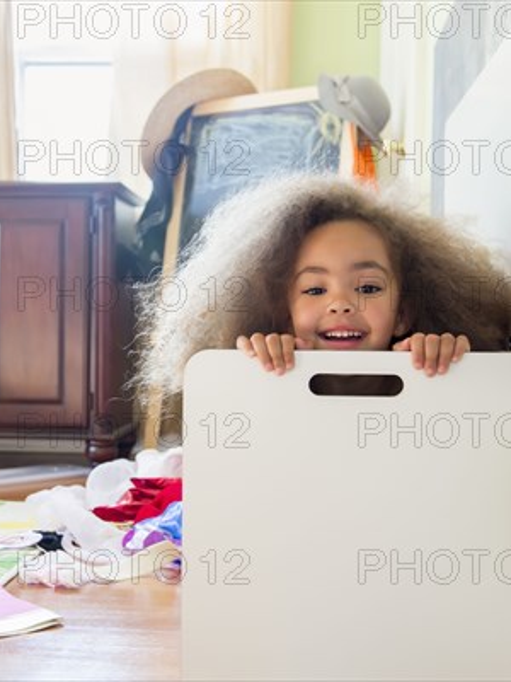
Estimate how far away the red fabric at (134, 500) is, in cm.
192.1
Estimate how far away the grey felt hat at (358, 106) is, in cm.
251.8
